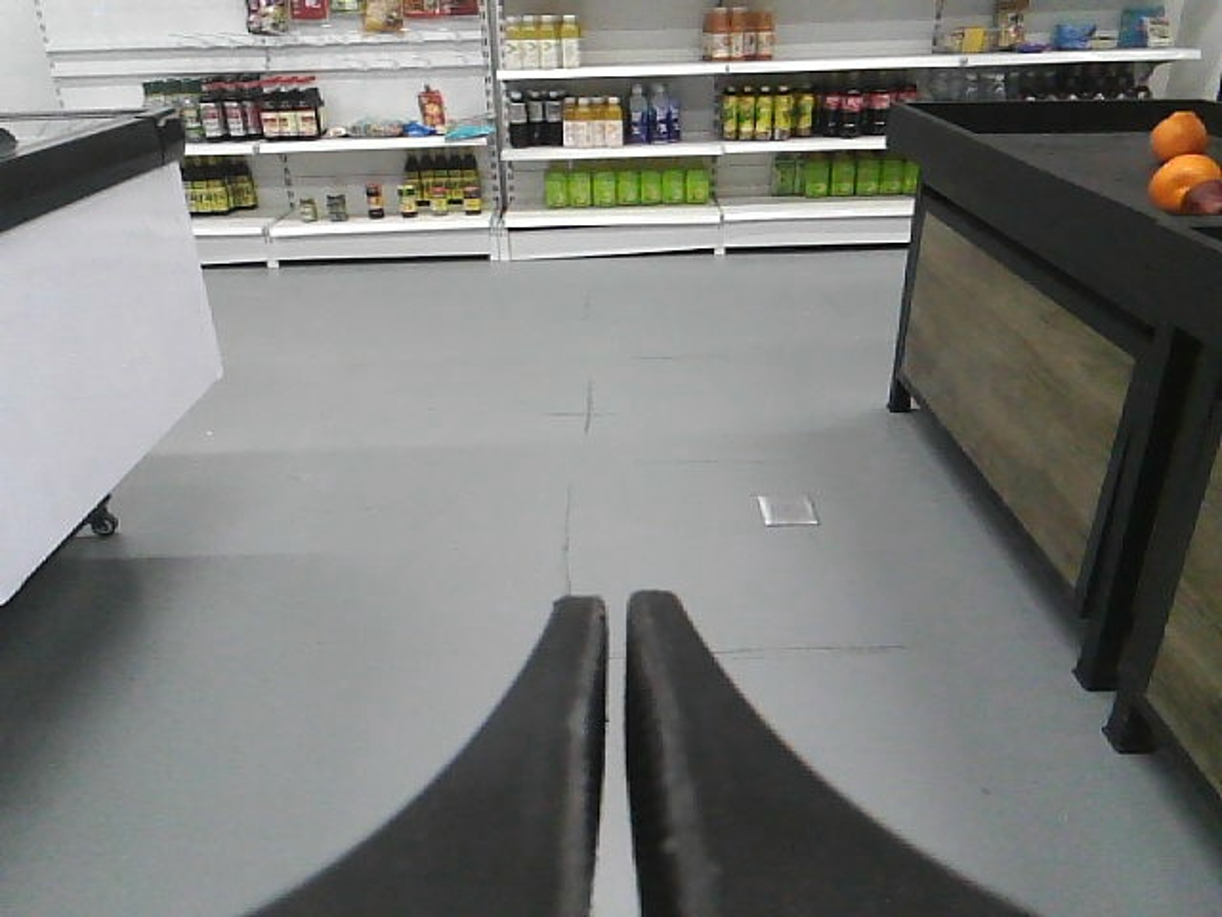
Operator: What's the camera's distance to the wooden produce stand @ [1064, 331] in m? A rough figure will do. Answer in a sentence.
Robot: I'd estimate 1.52 meters.
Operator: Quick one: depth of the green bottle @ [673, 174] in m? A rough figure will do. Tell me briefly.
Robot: Around 4.00 meters.
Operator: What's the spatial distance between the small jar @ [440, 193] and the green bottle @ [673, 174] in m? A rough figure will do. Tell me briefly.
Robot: roughly 0.98 meters
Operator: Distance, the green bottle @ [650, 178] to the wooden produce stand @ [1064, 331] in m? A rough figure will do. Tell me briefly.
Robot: Approximately 2.70 meters.
